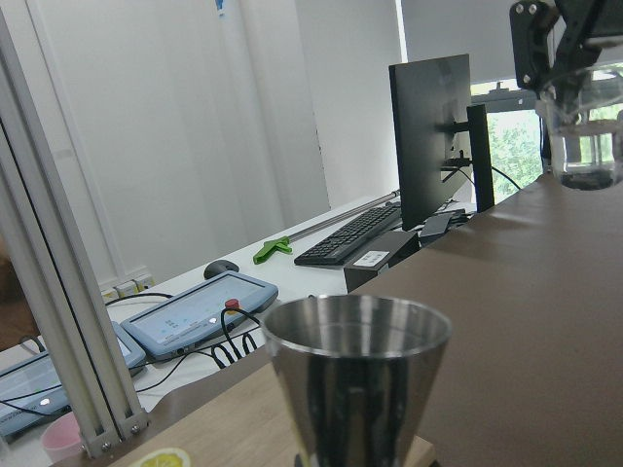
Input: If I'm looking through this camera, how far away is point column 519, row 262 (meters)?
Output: 0.796 m
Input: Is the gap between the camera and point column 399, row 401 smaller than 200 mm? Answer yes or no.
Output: Yes
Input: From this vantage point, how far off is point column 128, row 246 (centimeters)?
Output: 242.9 cm
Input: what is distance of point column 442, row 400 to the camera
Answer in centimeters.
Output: 49.8 cm
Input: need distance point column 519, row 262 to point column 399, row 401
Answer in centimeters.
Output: 77.7 cm
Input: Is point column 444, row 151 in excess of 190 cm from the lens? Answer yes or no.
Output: No
